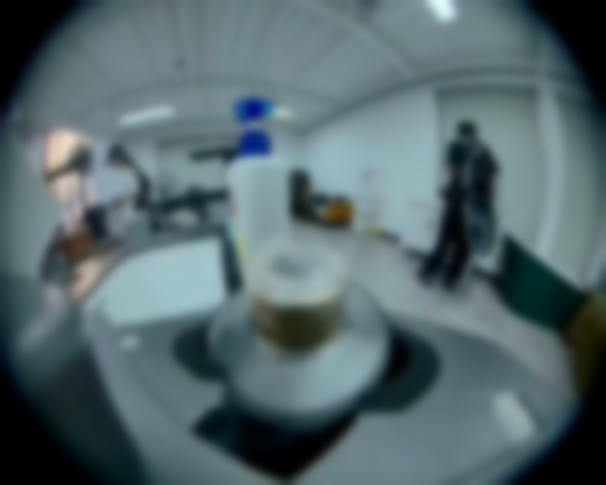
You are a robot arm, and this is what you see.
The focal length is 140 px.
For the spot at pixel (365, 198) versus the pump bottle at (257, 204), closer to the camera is the pump bottle at (257, 204).
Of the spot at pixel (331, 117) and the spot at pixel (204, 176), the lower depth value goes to the spot at pixel (331, 117).
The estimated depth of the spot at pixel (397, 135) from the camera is 188 cm.
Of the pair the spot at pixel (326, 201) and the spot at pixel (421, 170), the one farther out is the spot at pixel (326, 201).
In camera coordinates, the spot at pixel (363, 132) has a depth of 242 cm.
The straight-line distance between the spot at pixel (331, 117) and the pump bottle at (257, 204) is 431 cm.
